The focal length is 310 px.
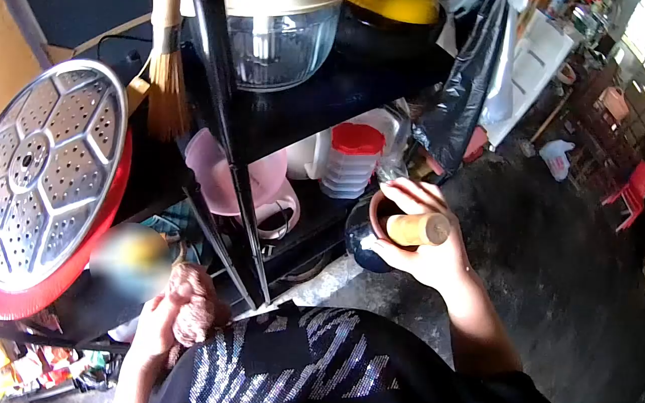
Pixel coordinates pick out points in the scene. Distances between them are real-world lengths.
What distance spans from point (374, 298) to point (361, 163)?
0.979 m

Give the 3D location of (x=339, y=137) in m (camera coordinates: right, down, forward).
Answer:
(0.037, -0.133, 0.640)

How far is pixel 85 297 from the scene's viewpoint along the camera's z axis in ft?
1.845

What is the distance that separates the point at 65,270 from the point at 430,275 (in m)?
0.384

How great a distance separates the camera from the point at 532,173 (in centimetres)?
203.0

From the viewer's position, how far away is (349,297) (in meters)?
1.443

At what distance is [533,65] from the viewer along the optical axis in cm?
143.5

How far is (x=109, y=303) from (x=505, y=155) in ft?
7.935

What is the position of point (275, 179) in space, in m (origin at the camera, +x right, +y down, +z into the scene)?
(-0.092, -0.043, 0.607)

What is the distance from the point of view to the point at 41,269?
0.204 m

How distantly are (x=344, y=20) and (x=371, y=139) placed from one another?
0.289 metres

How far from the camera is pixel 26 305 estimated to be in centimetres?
17.8

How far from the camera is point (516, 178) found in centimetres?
196.4

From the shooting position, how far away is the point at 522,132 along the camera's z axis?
1938 millimetres

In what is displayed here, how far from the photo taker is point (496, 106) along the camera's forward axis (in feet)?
1.645

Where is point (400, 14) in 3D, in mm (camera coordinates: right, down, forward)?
(124, -275, 390)
